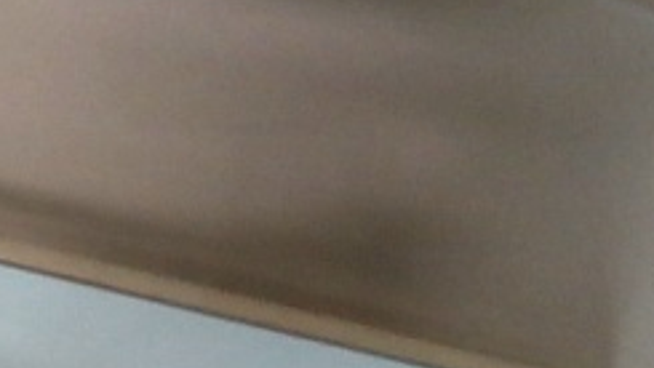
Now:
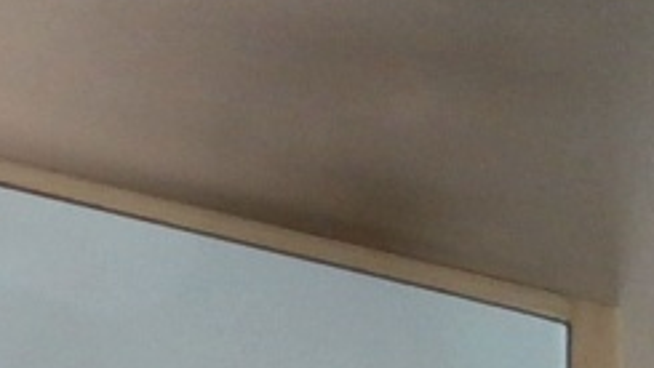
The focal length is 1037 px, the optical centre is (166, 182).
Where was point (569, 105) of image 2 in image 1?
[568, 199]
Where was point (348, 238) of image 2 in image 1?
[351, 320]
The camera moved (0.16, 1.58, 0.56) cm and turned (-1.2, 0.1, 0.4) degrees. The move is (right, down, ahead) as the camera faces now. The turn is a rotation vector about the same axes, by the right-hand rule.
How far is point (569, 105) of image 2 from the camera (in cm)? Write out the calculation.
Match in image 1: (568, 199)
Lens distortion: small
With the camera's turn undone = (568, 199) rotated by (1.2, -0.1, -0.4) degrees = (566, 174)
Disparity in y = 174 − 105 = 69 px
Pixels from centre = 174 − 182 = -8 px
Depth = (focal length × move down − pixels from centre × move ahead) ÷ disparity = (1037 × 1.58 − (-8) × 0.56) ÷ 69 = (1638.46 − (-4.48)) ÷ 69 = 1642.94 ÷ 69 = 23.8 cm
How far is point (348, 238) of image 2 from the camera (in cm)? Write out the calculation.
Match in image 1: (351, 320)
Lens distortion: small
With the camera's turn undone = (351, 320) rotated by (1.2, -0.1, -0.4) degrees = (350, 297)
Disparity in y = 297 − 238 = 59 px
Pixels from centre = 297 − 182 = 115 px
Depth = (focal length × move down − pixels from centre × move ahead) ÷ disparity = (1037 × 1.58 − 115 × 0.56) ÷ 59 = (1638.46 − 64.4) ÷ 59 = 1574.06 ÷ 59 = 26.7 cm
